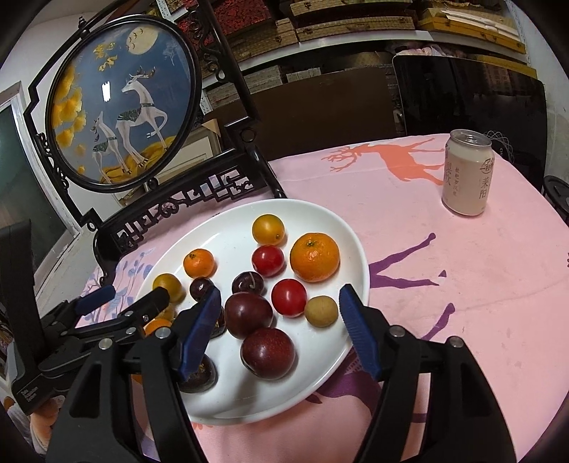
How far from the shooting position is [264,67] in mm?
817

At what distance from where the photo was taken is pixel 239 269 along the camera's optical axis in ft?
0.797

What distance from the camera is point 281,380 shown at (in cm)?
13.2

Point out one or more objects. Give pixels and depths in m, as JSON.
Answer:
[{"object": "pink cloth", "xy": [462, 271], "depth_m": 0.149}]

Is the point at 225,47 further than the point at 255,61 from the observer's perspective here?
No

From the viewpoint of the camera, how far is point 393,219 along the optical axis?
0.751 ft

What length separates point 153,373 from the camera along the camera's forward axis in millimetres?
53

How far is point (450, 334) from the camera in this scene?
117mm

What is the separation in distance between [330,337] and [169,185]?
12.74 inches

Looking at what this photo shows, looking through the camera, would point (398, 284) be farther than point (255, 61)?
No

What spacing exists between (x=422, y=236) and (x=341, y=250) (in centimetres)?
9.5

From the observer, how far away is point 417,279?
164mm

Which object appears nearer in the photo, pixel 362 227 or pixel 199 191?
pixel 362 227

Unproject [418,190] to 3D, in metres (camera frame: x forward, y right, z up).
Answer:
(0.252, 0.185, 0.057)

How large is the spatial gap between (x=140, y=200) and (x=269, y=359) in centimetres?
34.1

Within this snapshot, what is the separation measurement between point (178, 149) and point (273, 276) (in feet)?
0.810

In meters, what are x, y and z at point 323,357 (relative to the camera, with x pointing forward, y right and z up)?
(0.129, 0.028, -0.084)

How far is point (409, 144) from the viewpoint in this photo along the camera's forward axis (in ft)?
1.145
